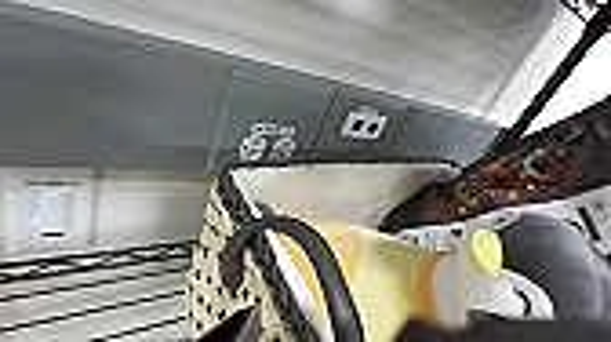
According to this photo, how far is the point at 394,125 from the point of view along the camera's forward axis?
474 mm

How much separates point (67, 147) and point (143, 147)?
0.204 feet

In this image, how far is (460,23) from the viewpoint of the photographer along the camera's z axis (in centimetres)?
47.4

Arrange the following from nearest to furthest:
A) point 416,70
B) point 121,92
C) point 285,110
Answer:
point 121,92 < point 285,110 < point 416,70

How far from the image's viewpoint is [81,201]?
37.4 centimetres

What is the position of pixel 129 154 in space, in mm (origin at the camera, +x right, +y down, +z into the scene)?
(-169, -25, 319)

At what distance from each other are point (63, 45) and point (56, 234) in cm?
24.2

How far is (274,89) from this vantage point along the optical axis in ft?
1.130

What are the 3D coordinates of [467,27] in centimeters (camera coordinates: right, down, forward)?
(24.9, -23.0, 48.7)

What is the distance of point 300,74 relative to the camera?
0.381 meters

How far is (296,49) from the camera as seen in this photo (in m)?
0.380

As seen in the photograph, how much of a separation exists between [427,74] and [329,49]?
0.645 feet

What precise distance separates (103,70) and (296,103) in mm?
187

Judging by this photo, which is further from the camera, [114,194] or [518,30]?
[518,30]

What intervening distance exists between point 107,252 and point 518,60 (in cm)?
74.4

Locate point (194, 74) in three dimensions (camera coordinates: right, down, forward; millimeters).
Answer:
(-98, -97, 300)

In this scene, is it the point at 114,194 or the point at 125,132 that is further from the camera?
the point at 114,194

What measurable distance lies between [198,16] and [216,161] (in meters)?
0.148

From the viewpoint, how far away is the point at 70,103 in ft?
0.891

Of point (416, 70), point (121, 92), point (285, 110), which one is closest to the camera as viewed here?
point (121, 92)

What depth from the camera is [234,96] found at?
12.98 inches

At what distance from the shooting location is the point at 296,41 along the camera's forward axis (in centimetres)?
37.4

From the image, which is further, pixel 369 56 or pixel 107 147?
pixel 369 56
